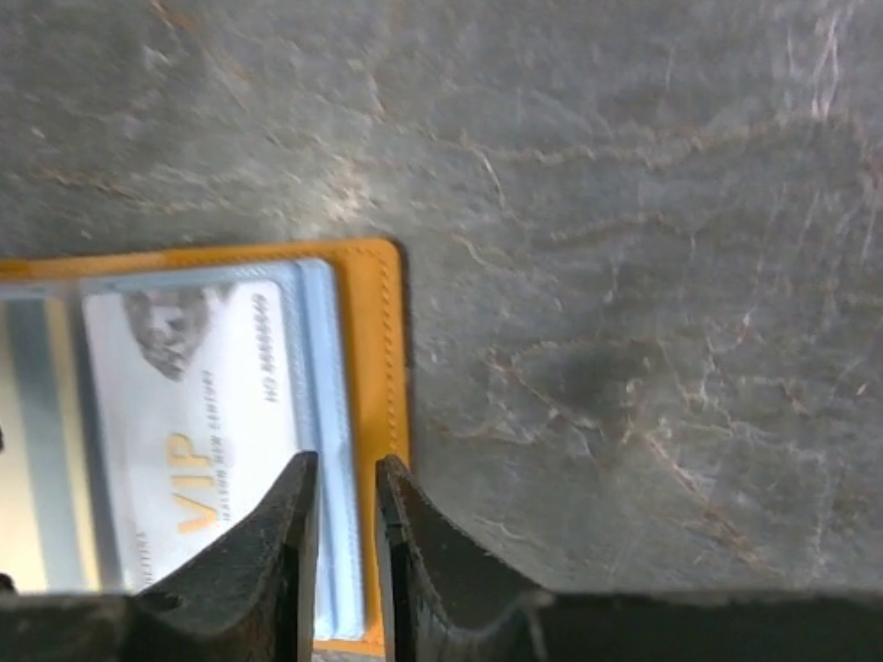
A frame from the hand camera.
lateral correction for the white credit card at x=190, y=367: Left by 4 cm
the white credit card at x=190, y=367 forward offset from the fingertips along the gripper's pointing direction: 3 cm
